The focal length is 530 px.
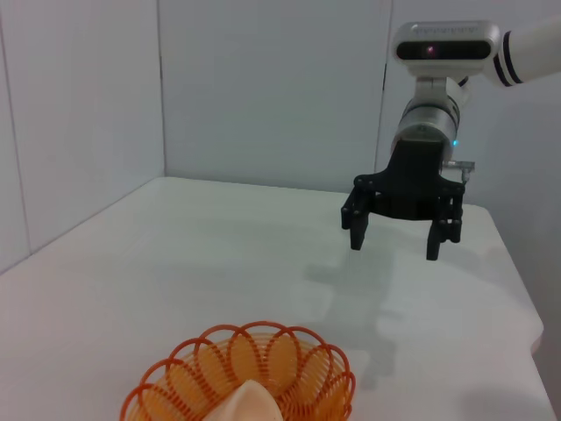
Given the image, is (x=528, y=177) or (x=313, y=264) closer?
(x=313, y=264)

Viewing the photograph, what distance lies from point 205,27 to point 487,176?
523 millimetres

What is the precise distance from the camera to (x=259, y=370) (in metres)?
0.402

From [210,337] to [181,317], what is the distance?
5.0 cm

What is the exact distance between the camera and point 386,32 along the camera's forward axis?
0.836m

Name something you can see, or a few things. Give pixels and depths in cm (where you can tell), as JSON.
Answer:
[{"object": "basket", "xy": [245, 377]}, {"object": "table", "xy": [175, 254], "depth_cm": 67.3}]

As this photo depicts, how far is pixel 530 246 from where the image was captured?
90.0 cm

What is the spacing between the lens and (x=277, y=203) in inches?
34.27

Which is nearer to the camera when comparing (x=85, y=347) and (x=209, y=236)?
(x=85, y=347)

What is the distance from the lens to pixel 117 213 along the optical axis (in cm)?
79.9

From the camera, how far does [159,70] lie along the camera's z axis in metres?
0.908

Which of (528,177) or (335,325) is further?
(528,177)

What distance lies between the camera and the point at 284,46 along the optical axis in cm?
86.7

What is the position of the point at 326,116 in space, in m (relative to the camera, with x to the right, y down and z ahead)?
(0.087, -0.161, 0.892)

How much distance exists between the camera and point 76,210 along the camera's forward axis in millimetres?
729

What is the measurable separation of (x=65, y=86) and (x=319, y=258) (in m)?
0.382

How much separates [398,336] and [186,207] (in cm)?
43.0

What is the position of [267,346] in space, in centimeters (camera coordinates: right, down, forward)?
(-0.5, 10.2, 40.8)
